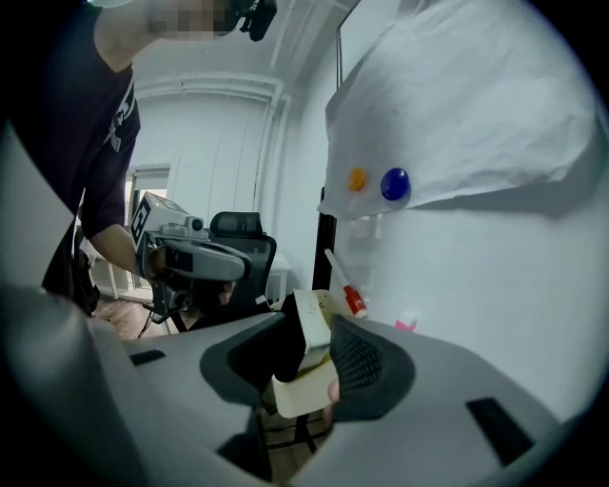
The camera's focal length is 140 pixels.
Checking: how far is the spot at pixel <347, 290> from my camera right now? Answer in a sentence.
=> The distance between the lens and the spot at pixel <347, 290> is 16.4 cm.
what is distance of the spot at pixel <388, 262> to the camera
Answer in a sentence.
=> From the viewpoint of this photo, the spot at pixel <388, 262> is 12.3 cm away.
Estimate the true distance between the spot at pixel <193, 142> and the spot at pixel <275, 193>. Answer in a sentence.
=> Measured in 3D, the distance from the spot at pixel <193, 142> to the spot at pixel <275, 193> is 130.6 cm.
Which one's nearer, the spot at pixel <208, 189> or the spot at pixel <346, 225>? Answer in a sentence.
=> Between the spot at pixel <208, 189> and the spot at pixel <346, 225>, the one more in the foreground is the spot at pixel <346, 225>.
